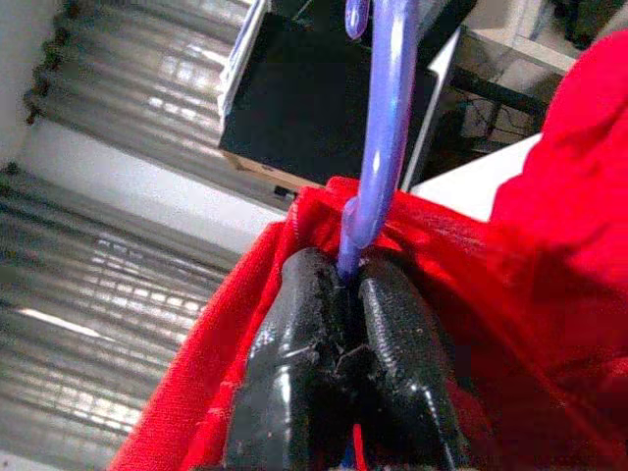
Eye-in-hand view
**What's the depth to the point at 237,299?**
10 centimetres.

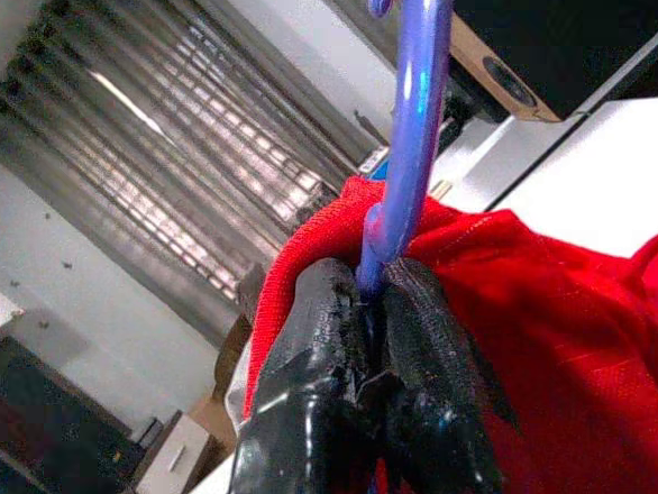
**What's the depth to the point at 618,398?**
10 centimetres.

